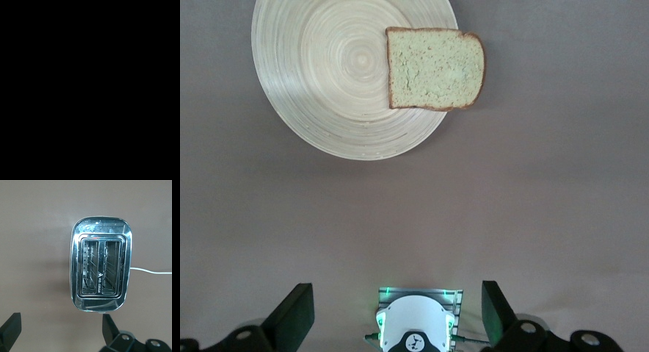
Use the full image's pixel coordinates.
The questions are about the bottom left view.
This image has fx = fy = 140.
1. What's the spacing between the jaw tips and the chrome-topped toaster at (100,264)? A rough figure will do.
It measures 22 cm.
